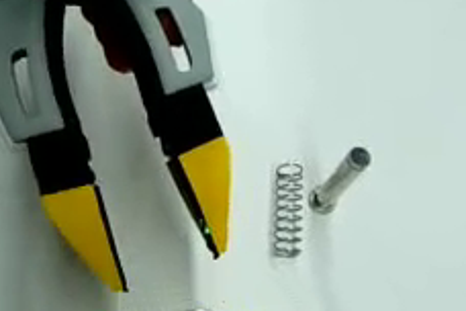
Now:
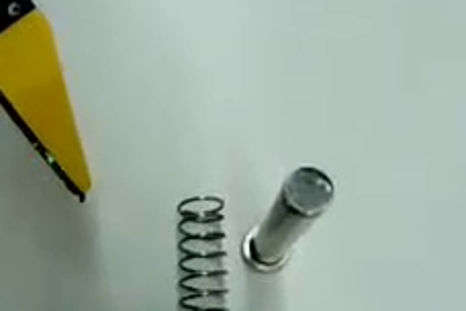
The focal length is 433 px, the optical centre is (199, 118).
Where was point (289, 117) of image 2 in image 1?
[342, 125]
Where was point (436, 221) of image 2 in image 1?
[425, 200]
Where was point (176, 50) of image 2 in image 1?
[275, 73]
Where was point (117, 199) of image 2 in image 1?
[239, 160]
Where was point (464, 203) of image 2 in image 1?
[444, 192]
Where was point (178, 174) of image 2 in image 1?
[276, 150]
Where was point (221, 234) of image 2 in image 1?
[300, 187]
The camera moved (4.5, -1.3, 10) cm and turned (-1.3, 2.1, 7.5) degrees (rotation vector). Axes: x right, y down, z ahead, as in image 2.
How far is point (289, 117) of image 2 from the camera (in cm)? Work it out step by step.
Same point in image 1: (342, 125)
Lens distortion: too large to triangulate
Depth ≈ 16.7 cm
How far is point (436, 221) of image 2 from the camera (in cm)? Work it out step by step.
Same point in image 1: (425, 200)
Lens distortion: too large to triangulate
Depth ≈ 14.5 cm
